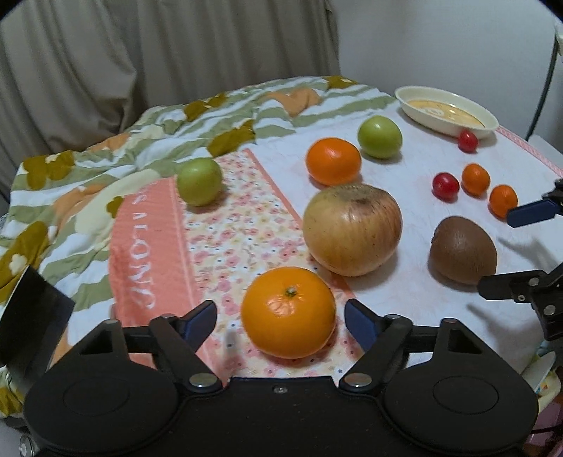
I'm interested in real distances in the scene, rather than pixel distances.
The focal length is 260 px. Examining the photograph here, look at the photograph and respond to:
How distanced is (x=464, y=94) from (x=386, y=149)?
0.851 m

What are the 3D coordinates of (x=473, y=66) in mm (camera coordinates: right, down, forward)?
(693, -643, 583)

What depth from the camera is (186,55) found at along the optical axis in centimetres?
102.7

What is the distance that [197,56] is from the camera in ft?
3.450

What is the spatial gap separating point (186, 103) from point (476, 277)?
58.64 inches

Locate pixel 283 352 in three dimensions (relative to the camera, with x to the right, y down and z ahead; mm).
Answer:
(1, 61, 142)

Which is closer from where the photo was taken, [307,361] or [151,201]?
[307,361]

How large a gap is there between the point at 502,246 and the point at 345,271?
0.179 m

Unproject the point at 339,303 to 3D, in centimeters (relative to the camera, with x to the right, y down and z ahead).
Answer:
(4.3, 4.2, 18.6)

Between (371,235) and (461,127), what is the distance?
30.2 centimetres

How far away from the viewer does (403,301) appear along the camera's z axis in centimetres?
17.9

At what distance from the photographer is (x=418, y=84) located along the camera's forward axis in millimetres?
873

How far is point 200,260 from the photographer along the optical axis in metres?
0.230

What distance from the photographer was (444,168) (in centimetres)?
27.8

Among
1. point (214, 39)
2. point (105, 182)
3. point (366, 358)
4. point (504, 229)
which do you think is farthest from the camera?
point (214, 39)

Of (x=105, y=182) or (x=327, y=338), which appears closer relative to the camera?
(x=327, y=338)

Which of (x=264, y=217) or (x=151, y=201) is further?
(x=151, y=201)

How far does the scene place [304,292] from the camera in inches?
5.76

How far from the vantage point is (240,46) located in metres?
1.089

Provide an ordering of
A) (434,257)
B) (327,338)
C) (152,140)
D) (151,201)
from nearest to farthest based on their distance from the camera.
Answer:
(327,338), (434,257), (151,201), (152,140)

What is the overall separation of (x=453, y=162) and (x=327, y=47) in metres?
1.344

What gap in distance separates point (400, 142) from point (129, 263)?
33.0 centimetres

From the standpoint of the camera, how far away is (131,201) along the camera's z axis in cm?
29.7
